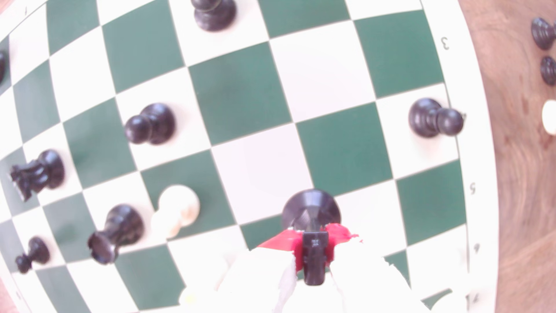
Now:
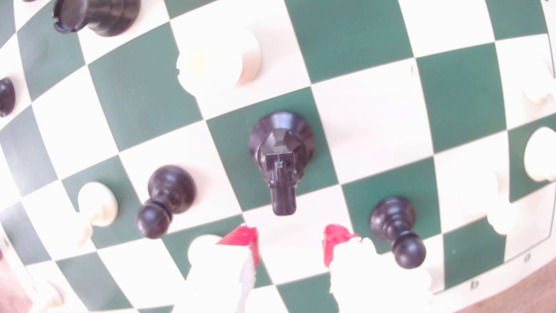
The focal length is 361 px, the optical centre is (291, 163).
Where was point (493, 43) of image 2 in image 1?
[404, 251]
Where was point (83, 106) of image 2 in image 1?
[109, 282]
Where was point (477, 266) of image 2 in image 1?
out of view
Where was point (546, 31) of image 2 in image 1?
[465, 223]
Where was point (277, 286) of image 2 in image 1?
out of view
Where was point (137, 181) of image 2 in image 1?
out of view
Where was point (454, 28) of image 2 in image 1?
[370, 248]
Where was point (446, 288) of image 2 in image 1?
out of view
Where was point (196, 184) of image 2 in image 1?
out of view
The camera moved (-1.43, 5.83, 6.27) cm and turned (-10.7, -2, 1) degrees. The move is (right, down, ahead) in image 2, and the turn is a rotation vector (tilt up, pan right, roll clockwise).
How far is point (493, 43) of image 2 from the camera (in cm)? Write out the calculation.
Match in image 1: (404, 251)
Lens distortion: too large to triangulate
Depth by eye ~ 11.0 cm
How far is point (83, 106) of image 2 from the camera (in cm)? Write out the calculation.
Match in image 1: (109, 282)
Lens distortion: too large to triangulate
Depth by eye ~ 11.4 cm
